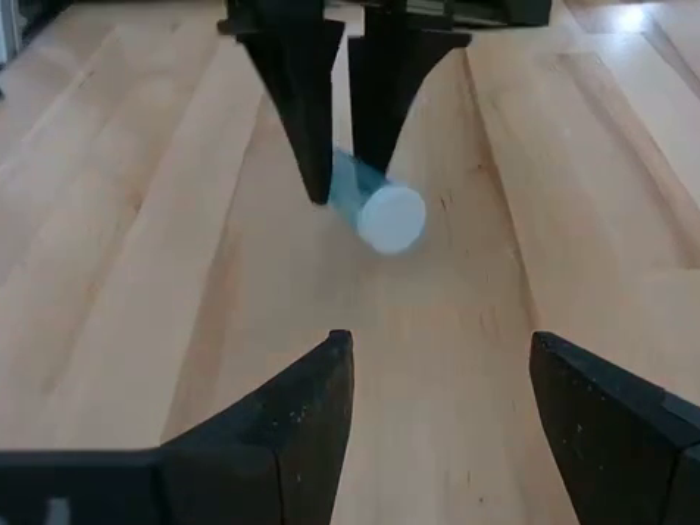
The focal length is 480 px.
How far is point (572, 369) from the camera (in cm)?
8.5
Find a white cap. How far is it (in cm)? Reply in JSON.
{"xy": [393, 215], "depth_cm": 18.0}
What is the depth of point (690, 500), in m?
0.057
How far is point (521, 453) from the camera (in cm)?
15.8
